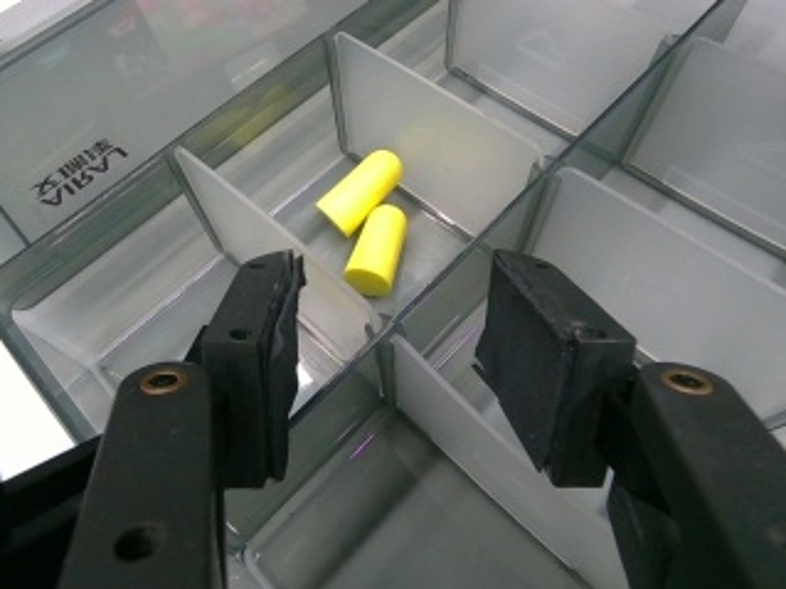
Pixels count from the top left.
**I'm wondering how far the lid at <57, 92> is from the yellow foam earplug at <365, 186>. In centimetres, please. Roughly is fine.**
13 centimeters.

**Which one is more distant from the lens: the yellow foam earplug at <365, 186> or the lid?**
The lid.

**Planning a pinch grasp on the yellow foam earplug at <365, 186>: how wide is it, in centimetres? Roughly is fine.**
1 centimeter.

